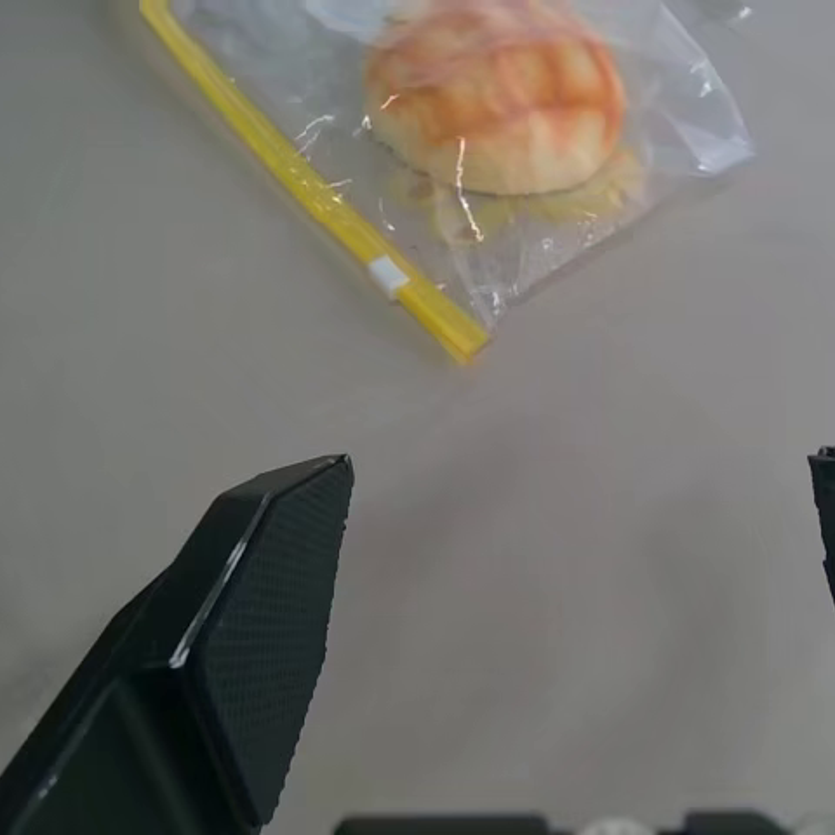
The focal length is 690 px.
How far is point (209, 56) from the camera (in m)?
0.235
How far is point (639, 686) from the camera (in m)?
0.135
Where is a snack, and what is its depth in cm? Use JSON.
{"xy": [496, 94], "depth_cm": 22.1}
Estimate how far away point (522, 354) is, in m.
0.197
